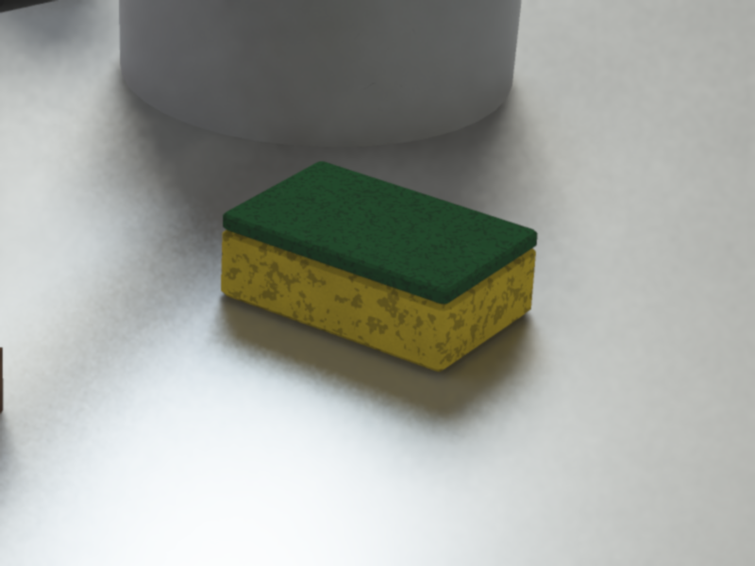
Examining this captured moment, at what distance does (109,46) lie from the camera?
1172 millimetres

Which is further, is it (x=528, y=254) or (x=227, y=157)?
(x=227, y=157)

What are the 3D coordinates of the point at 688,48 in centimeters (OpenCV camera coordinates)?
(13.5, -10.2, 120.5)

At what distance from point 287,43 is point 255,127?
0.04m

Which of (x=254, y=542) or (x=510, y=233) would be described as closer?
(x=254, y=542)

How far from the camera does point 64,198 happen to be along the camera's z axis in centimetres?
103.4

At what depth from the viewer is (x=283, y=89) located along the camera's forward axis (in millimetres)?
1078

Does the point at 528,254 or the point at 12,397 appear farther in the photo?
the point at 528,254

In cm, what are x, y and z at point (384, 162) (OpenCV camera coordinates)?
(0.3, -4.7, 107.9)

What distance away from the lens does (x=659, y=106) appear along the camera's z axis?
1144 mm

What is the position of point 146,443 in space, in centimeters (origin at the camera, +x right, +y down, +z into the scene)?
(-7.3, 5.1, 87.4)

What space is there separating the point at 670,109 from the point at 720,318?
188 mm

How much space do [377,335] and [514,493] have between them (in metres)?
0.10

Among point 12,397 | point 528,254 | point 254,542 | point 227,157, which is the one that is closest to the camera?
point 254,542

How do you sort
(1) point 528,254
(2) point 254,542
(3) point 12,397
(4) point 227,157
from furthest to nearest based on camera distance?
(4) point 227,157 > (1) point 528,254 > (3) point 12,397 > (2) point 254,542

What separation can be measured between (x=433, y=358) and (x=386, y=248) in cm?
4.2

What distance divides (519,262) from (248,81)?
179mm

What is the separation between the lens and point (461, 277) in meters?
0.92

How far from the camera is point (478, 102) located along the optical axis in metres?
1.11

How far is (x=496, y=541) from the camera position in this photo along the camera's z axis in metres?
0.83

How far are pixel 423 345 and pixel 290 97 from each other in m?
0.19

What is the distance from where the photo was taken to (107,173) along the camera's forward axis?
1.06 meters

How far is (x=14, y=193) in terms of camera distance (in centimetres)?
103.5
